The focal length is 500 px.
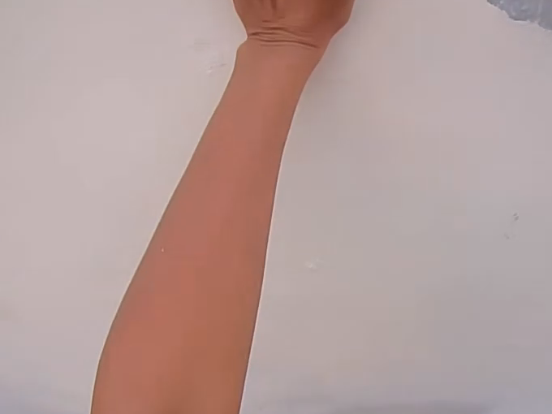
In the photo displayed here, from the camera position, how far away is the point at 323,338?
570 mm

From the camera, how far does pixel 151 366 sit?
20.5 cm

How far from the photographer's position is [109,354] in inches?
8.57

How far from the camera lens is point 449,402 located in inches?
26.27
